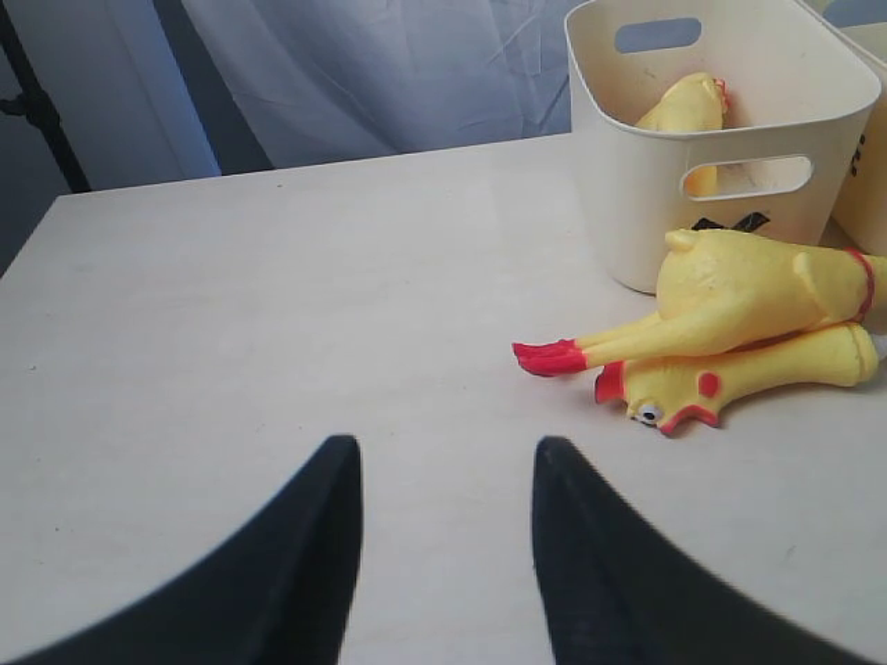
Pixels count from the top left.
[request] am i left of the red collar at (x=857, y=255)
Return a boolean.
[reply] True
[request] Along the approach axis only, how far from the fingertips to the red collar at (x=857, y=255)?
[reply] 32 cm.
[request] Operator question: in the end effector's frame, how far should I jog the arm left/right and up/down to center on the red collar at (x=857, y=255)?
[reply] 26 cm to the right, 5 cm down.
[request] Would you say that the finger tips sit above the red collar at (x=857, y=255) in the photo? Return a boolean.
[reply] False.
